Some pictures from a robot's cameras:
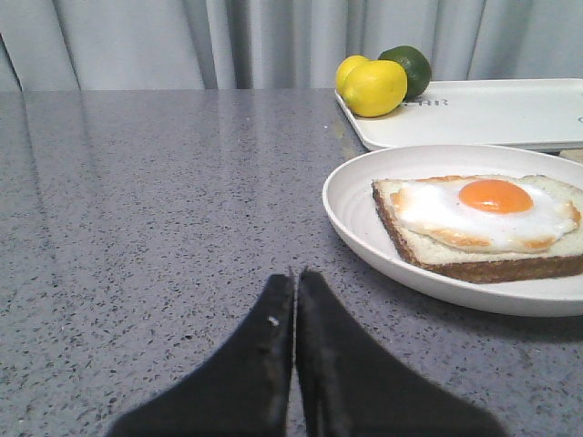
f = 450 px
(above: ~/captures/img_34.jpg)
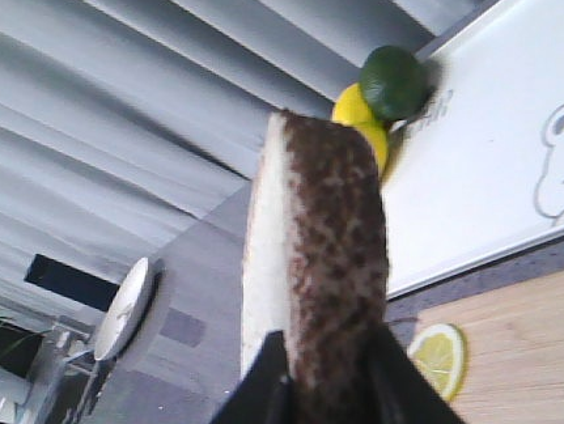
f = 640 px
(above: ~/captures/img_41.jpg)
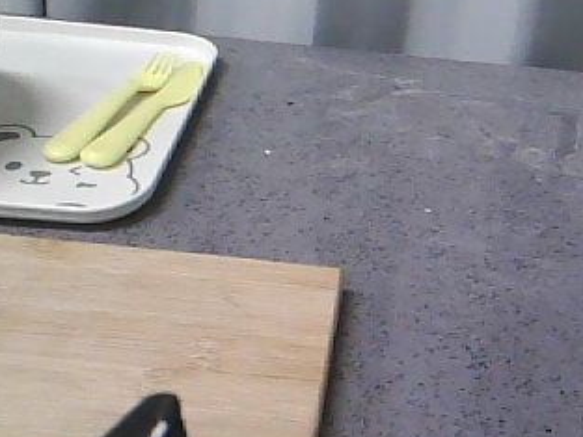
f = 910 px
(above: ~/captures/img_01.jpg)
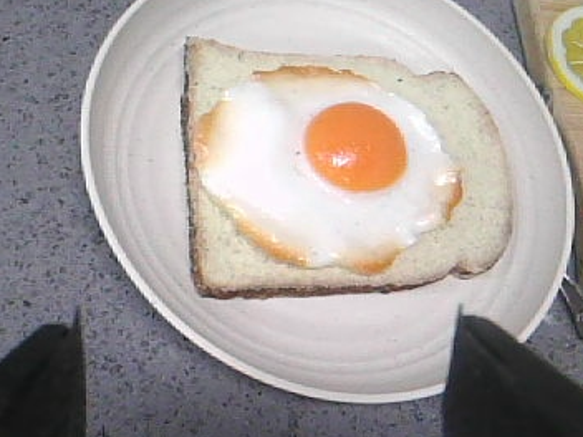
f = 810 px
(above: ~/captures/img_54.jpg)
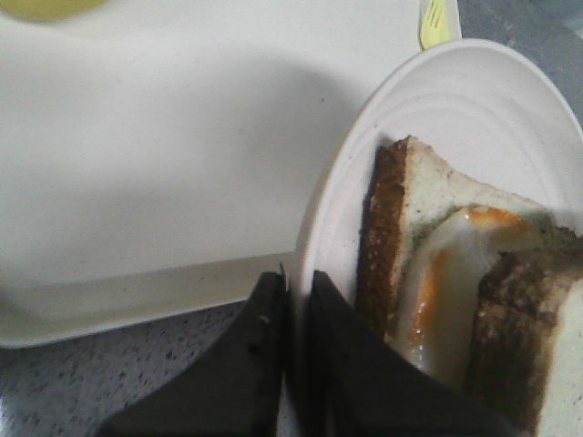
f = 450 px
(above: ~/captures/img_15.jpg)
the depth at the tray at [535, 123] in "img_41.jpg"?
45.2 centimetres.
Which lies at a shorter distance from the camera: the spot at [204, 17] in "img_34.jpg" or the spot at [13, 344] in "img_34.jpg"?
The spot at [13, 344] in "img_34.jpg".
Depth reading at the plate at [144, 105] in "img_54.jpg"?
32.6 centimetres.
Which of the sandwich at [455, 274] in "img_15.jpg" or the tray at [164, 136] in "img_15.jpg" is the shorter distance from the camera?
The sandwich.
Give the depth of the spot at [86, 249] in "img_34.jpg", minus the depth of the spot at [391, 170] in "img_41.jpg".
-32.8 centimetres.
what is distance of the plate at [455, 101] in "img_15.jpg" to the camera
18.8 centimetres.
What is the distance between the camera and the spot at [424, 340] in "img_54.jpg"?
31.7 centimetres.
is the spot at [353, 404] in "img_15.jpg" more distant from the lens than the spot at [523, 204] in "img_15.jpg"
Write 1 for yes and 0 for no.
0
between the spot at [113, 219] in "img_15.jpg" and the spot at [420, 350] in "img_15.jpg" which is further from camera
The spot at [113, 219] in "img_15.jpg".
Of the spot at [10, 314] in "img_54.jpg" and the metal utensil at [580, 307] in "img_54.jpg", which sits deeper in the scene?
The metal utensil at [580, 307] in "img_54.jpg".
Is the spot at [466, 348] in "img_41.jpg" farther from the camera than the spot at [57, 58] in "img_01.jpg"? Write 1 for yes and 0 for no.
0
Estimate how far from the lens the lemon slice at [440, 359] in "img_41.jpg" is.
39.6 centimetres.
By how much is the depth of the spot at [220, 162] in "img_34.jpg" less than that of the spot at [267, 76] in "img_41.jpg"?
42.7 centimetres.
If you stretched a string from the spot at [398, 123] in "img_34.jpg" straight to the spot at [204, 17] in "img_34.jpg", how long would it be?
35.0 centimetres.
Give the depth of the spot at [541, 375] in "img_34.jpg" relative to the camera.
18.6 centimetres.
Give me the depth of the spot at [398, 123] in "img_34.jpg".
50.8 centimetres.
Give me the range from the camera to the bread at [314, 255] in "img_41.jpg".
9.0 centimetres.
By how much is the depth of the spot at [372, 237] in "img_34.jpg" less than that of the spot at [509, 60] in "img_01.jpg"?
47.8 centimetres.
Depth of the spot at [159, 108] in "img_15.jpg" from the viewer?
22.7 centimetres.
